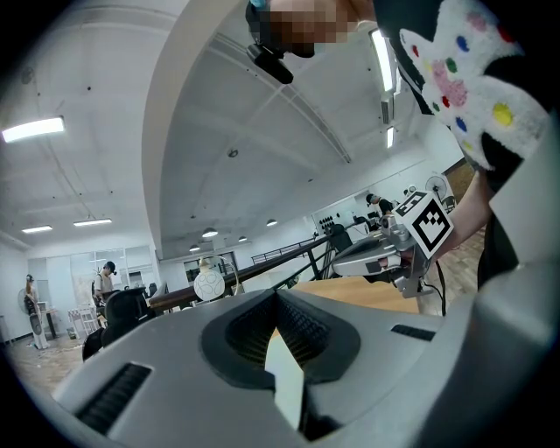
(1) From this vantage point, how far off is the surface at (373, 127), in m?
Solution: I'd say 2.960 m.
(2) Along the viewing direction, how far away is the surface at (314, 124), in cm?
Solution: 247.8 cm.
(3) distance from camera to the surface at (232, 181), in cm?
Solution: Roughly 361.2 cm from the viewpoint.
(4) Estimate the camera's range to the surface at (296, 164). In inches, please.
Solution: About 155.7 in.
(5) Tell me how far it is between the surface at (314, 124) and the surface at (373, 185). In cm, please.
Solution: The distance is about 345.9 cm.
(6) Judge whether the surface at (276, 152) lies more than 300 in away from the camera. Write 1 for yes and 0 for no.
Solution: 0
